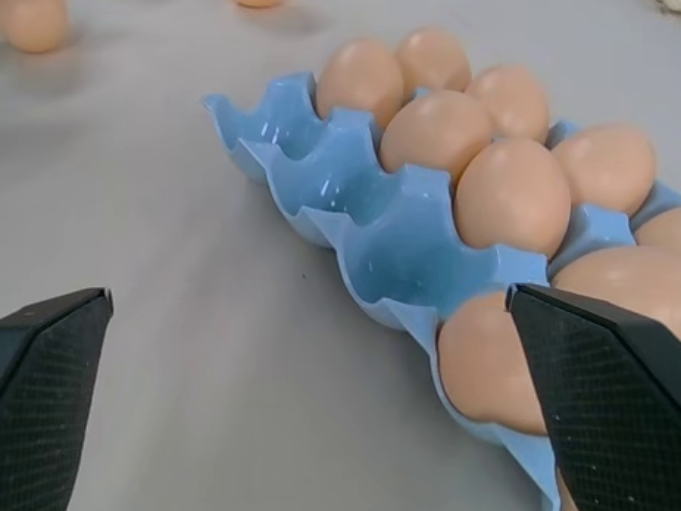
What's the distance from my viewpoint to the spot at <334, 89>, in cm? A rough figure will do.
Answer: 26 cm.
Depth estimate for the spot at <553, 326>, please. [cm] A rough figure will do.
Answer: Close to 9 cm.
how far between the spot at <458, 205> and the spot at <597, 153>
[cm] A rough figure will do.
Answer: It's about 7 cm.
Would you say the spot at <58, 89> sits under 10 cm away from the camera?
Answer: Nope.
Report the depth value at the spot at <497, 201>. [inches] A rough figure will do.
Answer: Its depth is about 8 in.
